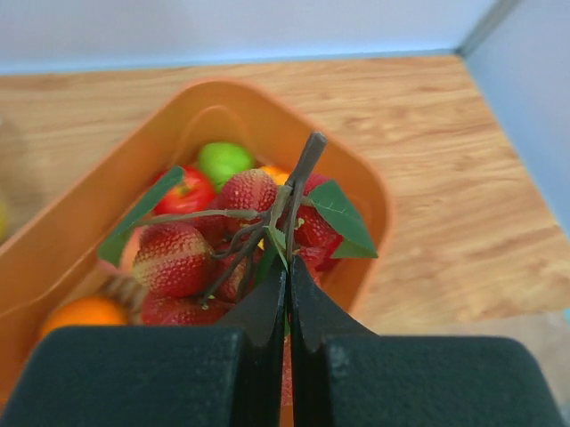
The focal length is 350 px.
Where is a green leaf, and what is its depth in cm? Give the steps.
Position in the image: (333, 205)
Edges: (326, 182), (355, 257)
Apparent size = √((355 - 326)² + (257 - 182)²) = 80 px
Actual size ≈ 3.9 cm
Depth = focal length × actual size / apparent size = 350 × 3.9 / 80 = 17.1 cm
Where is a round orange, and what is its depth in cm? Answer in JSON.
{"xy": [95, 310], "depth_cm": 33.4}
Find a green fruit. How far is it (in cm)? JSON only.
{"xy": [223, 159], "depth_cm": 43.6}
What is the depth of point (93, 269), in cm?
39.8
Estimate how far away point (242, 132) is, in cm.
44.7
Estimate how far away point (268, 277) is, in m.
0.11
